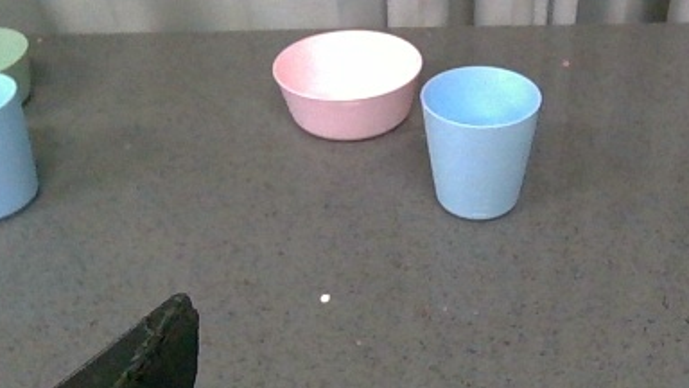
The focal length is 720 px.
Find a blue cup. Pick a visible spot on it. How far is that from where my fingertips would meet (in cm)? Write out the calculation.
Where the fingertips would meet: at (487, 311), depth ≈ 10.0 cm
Blue cup: at (481, 142), depth ≈ 43.2 cm
Forward = object depth − fingertip depth = 43.2 − 10.0 = 33.2 cm
Right of the fingertips ≈ 2.3 cm
Down from the fingertips ≈ -2.7 cm
Total distance = √(forward² + right² + down²) = √(33.2² + 2.3² + (-2.7)²) = 33.4 cm
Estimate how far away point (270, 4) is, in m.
0.726
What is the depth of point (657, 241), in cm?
45.6
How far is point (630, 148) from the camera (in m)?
0.548
